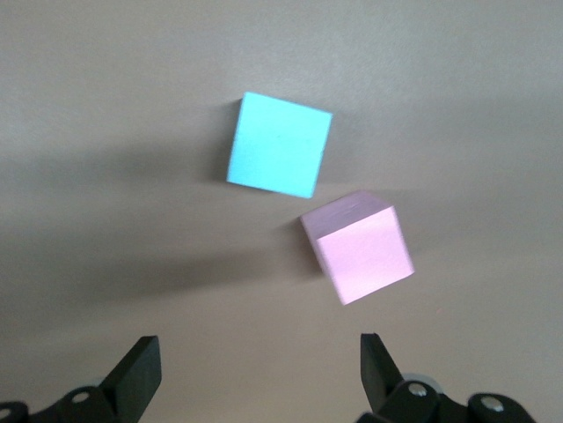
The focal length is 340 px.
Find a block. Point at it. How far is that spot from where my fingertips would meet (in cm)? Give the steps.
Where the fingertips would meet: at (261, 337), depth ≈ 16.4 cm
Block: at (280, 136), depth ≈ 22.2 cm
Forward = object depth − fingertip depth = 22.2 − 16.4 = 5.8 cm
Right of the fingertips ≈ 0.9 cm
Down from the fingertips ≈ -11.0 cm
Total distance = √(forward² + right² + down²) = √(5.8² + 0.9² + (-11.0)²) = 12.5 cm
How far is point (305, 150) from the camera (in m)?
0.227
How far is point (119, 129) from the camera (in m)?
0.264
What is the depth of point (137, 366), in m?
0.125
